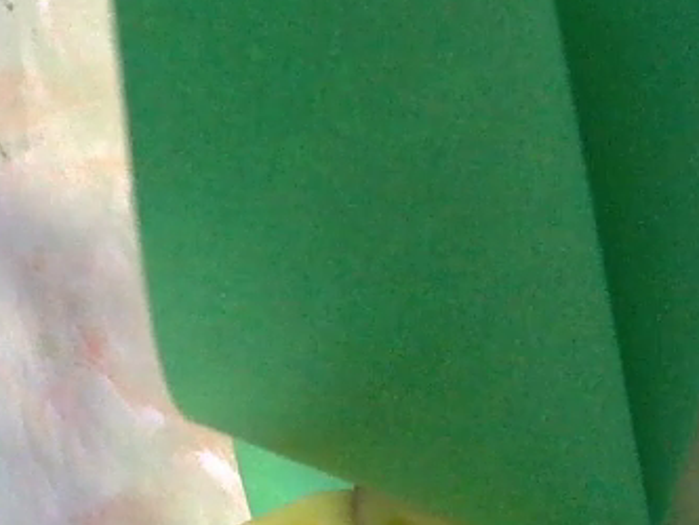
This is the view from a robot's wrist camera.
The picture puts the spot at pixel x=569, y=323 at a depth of 6 cm.
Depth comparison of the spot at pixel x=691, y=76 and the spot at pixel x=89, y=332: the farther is the spot at pixel x=89, y=332.
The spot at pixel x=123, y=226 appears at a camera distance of 12 cm.
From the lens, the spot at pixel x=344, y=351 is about 7 cm away.
